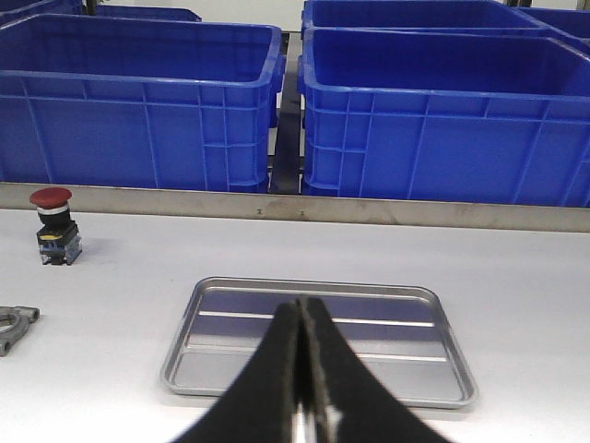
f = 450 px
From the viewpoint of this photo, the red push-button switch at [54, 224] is 47 centimeters away.
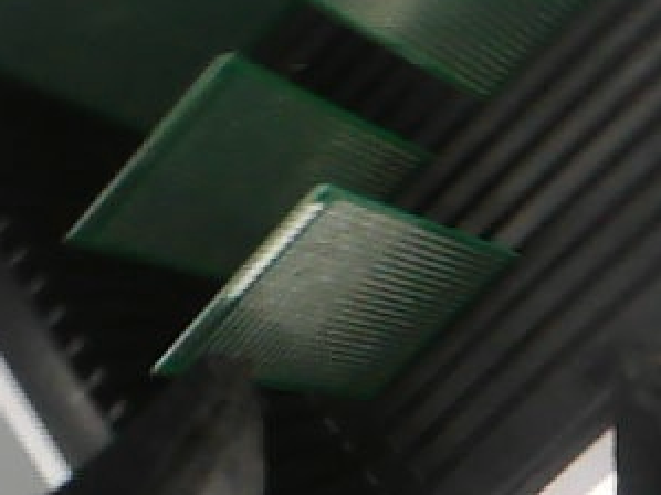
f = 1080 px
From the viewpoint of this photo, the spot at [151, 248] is 28 centimeters away.
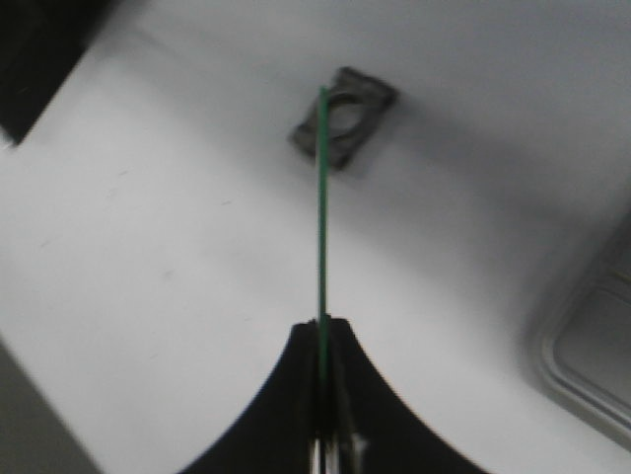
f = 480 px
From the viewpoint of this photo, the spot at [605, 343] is 21 centimeters away.
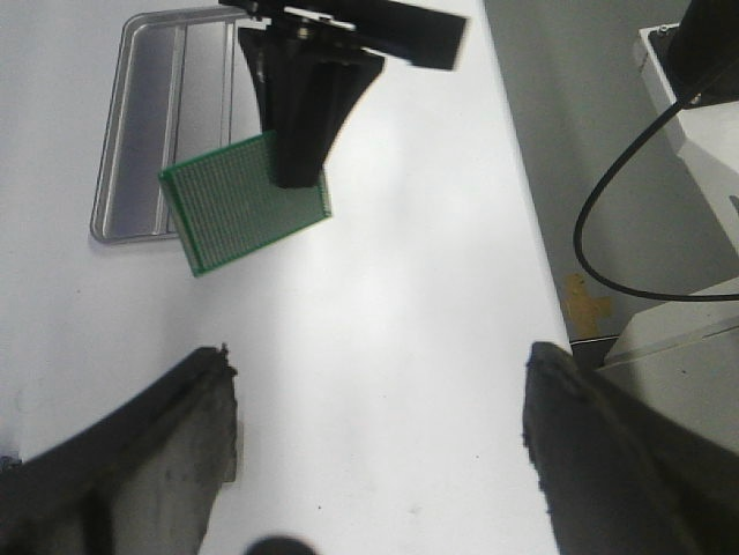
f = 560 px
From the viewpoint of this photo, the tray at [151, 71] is 50 centimeters away.
